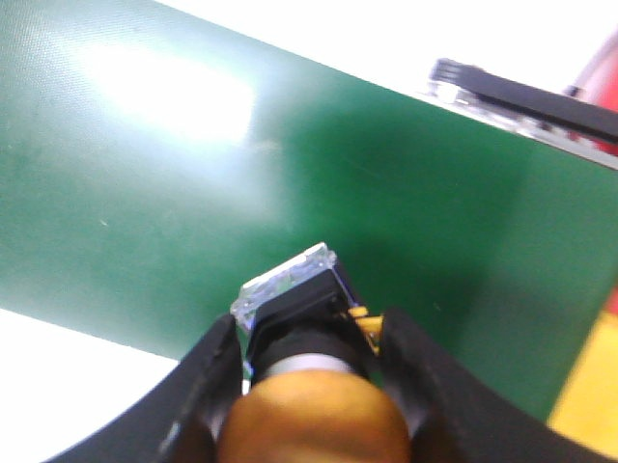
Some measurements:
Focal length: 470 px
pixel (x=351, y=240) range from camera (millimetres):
211
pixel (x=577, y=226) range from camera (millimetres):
213
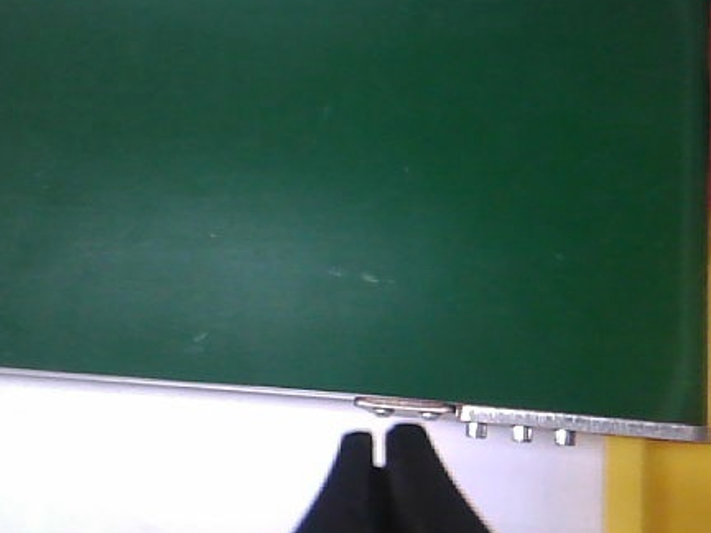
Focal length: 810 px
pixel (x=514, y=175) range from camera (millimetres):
271
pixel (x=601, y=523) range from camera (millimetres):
286
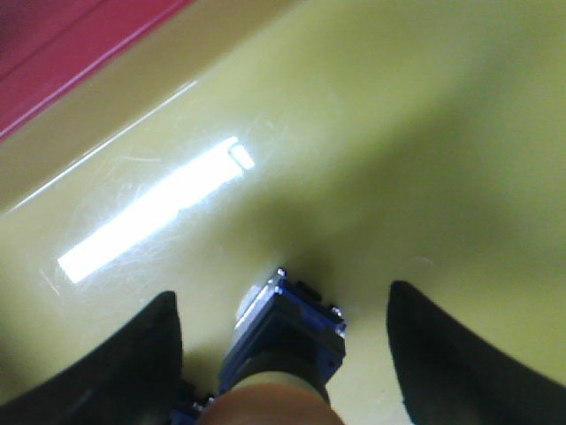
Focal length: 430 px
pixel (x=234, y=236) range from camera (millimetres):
168
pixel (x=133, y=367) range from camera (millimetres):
82
